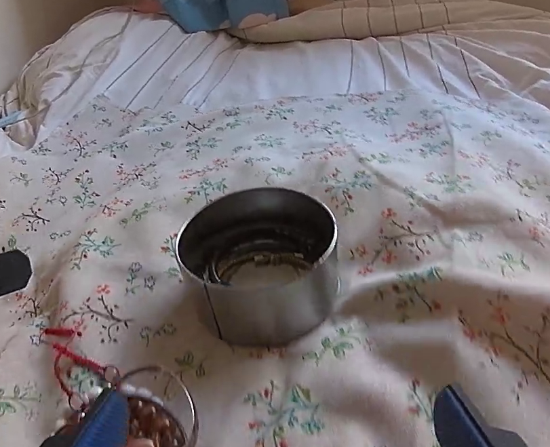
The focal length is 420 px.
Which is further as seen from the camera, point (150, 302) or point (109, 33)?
point (109, 33)

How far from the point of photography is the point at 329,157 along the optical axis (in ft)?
1.22

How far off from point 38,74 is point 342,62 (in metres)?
0.62

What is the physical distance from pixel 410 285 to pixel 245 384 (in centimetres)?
10.8

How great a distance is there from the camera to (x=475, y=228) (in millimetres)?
256

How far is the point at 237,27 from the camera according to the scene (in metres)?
0.90

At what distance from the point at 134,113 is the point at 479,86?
1.799 ft

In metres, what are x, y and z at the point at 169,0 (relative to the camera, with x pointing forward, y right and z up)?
(0.851, -0.240, 0.526)

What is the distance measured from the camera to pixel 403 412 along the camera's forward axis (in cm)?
17.5

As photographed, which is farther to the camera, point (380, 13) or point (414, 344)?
point (380, 13)

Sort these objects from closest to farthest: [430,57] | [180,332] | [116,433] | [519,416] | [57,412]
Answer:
[116,433] < [519,416] < [57,412] < [180,332] < [430,57]

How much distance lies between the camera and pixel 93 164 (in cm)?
46.6

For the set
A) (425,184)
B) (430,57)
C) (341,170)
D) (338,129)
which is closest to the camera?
(425,184)

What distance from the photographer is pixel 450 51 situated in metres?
0.63

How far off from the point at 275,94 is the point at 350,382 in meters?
0.52

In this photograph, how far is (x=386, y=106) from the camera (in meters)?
0.50

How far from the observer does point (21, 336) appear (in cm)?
24.9

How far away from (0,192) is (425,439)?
1.703 ft

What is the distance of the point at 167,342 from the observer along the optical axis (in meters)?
0.24

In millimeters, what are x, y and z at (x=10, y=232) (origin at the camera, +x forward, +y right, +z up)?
(362, -267, -1)

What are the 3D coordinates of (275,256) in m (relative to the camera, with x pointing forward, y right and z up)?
(0.291, 0.000, -0.023)

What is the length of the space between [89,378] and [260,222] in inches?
6.15
